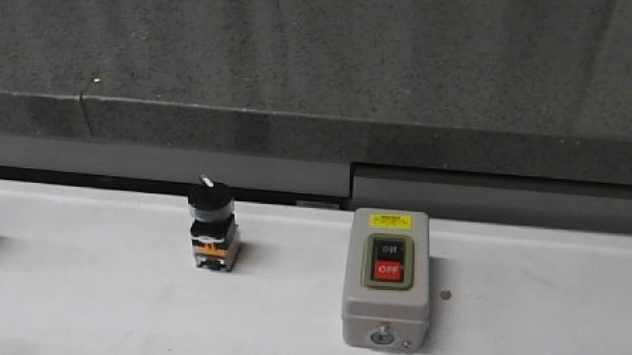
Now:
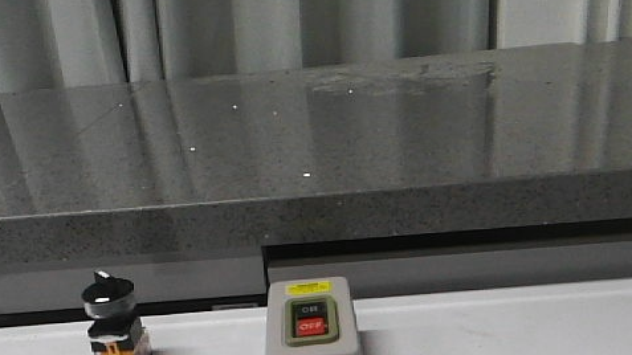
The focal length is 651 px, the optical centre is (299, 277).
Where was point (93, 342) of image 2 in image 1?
[194, 239]
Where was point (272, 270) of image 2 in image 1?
[358, 179]
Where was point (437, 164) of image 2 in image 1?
[543, 100]
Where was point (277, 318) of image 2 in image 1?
[359, 254]
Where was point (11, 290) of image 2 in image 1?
[117, 159]
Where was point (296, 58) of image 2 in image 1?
out of view
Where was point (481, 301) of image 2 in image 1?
[550, 242]
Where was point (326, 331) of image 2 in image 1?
[401, 279]
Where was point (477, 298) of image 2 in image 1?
[547, 238]
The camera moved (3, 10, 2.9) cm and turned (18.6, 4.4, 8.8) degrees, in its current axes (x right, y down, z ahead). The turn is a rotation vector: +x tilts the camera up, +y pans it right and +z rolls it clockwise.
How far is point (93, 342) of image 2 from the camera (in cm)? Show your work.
Same point in image 1: (194, 239)
Lens distortion: small
With the camera's turn undone = (194, 239) rotated by (-18.6, -4.4, -8.8) degrees = (149, 477)
Parallax in y = 477 − 342 = 135 px
Pixels from centre = 477 − 277 = 200 px
Depth = (focal length × move down − pixels from centre × move ahead) ÷ parallax = (651 × 10 − 200 × 2.9) ÷ 135 = (6510 − 580) ÷ 135 = 5930 ÷ 135 = 43.9 cm
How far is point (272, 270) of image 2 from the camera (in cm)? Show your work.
Same point in image 1: (358, 179)
Lens distortion: small
With the camera's turn undone = (358, 179) rotated by (-18.6, -4.4, -8.8) degrees = (308, 387)
Parallax in y = 387 − 270 = 117 px
Pixels from centre = 387 − 277 = 110 px
Depth = (focal length × move down − pixels from centre × move ahead) ÷ parallax = (651 × 10 − 110 × 2.9) ÷ 117 = (6510 − 319) ÷ 117 = 6191 ÷ 117 = 52.9 cm
